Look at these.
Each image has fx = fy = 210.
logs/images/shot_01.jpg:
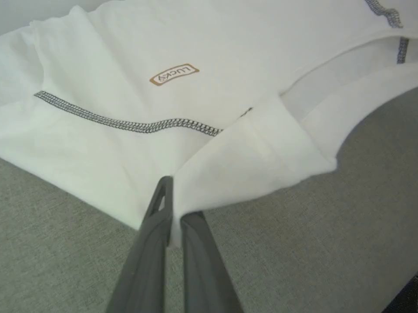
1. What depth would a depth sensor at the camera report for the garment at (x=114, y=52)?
Roughly 21.6 centimetres
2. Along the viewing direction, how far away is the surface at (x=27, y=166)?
Roughly 15.2 centimetres
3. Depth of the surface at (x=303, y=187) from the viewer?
Roughly 18.3 centimetres
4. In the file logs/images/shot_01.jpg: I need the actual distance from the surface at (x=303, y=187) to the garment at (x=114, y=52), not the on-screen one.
Roughly 22.7 centimetres
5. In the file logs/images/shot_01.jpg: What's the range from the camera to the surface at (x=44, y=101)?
Roughly 17.5 centimetres
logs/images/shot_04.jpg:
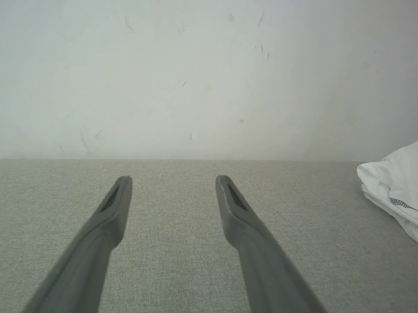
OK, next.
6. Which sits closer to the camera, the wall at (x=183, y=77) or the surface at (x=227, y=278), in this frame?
The surface at (x=227, y=278)
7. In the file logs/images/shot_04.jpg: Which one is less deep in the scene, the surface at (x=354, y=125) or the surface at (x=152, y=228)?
The surface at (x=152, y=228)
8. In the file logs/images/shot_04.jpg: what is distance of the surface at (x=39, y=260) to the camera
Roughly 18.4 centimetres
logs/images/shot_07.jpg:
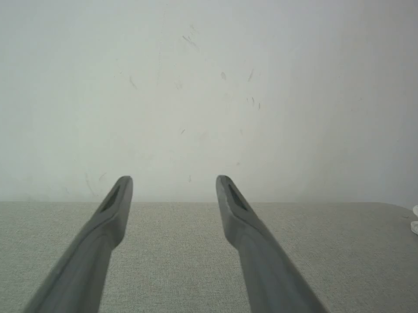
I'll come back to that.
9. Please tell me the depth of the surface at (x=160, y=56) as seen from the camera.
Roughly 43.3 centimetres
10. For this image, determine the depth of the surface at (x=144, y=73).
Roughly 44.0 centimetres
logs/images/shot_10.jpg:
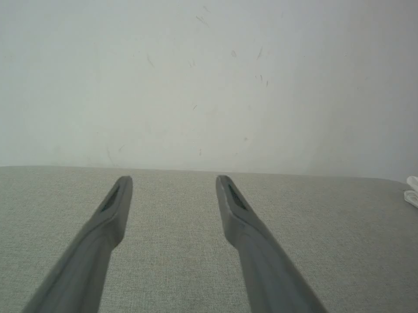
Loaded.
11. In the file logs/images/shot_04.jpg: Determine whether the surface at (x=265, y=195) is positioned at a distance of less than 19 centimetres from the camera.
No
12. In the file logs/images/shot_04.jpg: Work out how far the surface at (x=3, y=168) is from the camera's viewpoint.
Roughly 31.3 centimetres
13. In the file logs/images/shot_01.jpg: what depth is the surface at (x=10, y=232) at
Roughly 13.4 centimetres
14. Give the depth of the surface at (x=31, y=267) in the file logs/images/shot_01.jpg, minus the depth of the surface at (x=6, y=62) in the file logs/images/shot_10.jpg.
-30.9 centimetres
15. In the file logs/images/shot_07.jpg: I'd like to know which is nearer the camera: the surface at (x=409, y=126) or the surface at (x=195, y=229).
The surface at (x=195, y=229)
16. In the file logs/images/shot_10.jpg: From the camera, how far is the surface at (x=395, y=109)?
Roughly 65.0 centimetres
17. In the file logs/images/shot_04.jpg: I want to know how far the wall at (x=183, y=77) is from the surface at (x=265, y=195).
Roughly 30.1 centimetres
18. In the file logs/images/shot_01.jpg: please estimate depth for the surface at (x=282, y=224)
Roughly 17.1 centimetres
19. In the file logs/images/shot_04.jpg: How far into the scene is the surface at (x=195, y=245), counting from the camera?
Roughly 22.6 centimetres
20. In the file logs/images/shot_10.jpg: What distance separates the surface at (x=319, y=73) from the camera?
Roughly 56.7 centimetres
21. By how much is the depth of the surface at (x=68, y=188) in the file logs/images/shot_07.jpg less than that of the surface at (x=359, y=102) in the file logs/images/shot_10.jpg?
10.8 centimetres
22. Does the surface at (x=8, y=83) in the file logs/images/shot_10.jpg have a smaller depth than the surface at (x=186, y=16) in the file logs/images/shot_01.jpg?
No
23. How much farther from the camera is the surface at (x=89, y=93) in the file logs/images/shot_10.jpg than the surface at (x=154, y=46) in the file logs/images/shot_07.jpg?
7.9 centimetres
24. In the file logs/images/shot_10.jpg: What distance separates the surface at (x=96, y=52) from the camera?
Roughly 46.3 centimetres
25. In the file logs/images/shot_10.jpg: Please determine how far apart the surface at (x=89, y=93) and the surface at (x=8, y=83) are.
Roughly 20.4 centimetres
